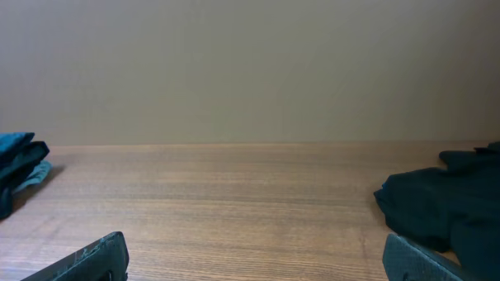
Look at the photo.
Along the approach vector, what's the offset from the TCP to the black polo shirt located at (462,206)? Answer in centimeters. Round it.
22 centimeters
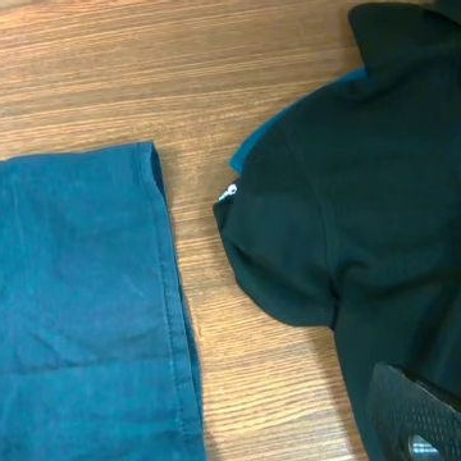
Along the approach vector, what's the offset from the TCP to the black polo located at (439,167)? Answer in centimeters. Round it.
23 centimeters
